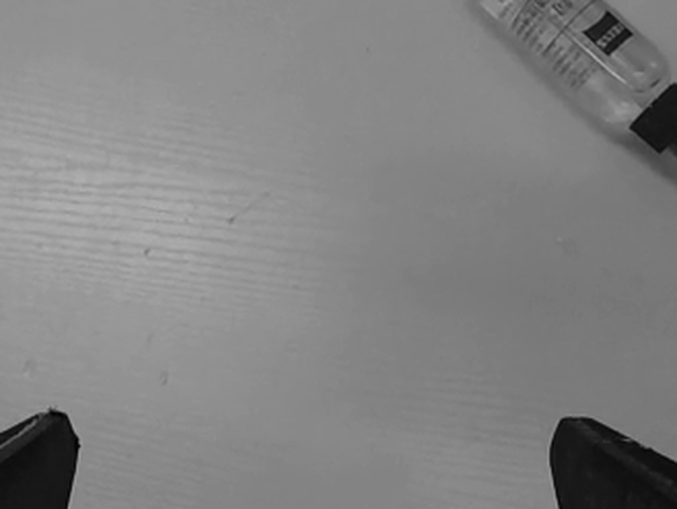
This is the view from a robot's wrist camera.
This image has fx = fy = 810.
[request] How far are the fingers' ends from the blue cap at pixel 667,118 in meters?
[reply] 0.221 meters
